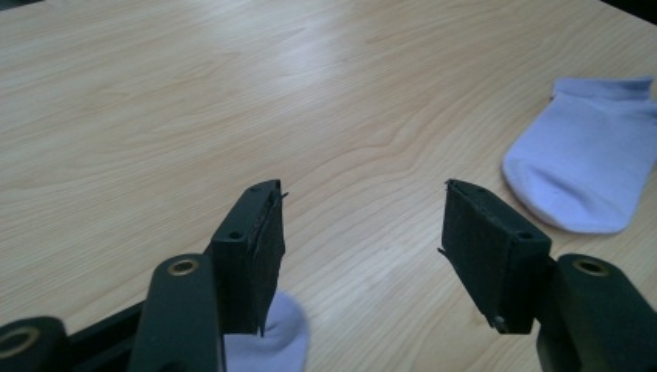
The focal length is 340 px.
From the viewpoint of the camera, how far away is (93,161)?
0.743 ft

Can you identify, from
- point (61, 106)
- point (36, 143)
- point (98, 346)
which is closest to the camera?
point (98, 346)

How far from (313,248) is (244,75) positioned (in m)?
0.168

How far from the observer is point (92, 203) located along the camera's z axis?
0.209 metres

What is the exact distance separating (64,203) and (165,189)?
0.061 metres

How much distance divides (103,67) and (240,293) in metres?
0.298

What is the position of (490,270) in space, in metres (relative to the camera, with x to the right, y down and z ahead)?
(0.037, 0.019, 0.076)

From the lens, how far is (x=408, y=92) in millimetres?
278

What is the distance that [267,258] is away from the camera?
0.081 meters

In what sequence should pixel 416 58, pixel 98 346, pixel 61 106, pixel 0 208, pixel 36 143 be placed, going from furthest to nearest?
1. pixel 416 58
2. pixel 61 106
3. pixel 36 143
4. pixel 0 208
5. pixel 98 346

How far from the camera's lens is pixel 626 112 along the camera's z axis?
0.268 meters

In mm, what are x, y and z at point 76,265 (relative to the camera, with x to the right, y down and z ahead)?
(-140, 44, 186)

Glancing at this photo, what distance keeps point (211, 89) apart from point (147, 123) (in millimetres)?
56

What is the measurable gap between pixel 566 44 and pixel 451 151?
20.0 cm

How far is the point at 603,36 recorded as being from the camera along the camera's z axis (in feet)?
1.100

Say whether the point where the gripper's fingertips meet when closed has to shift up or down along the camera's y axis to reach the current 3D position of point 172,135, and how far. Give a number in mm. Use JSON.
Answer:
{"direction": "up", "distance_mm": 44}

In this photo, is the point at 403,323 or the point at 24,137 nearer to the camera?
the point at 403,323

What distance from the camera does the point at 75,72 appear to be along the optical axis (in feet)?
0.912

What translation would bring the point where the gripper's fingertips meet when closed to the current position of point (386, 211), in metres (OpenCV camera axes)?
(0.027, 0.009, 0.099)

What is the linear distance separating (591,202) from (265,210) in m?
0.226

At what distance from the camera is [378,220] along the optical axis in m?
0.209

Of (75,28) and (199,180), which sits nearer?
(199,180)

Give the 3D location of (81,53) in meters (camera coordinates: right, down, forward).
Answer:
(-0.217, -0.116, 0.292)

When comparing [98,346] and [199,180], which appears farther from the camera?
[199,180]

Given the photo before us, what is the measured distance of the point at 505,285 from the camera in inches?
2.80

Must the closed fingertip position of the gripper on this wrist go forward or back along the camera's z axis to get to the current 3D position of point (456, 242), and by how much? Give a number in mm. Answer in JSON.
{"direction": "back", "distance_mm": 22}

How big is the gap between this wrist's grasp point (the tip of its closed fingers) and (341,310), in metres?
0.087
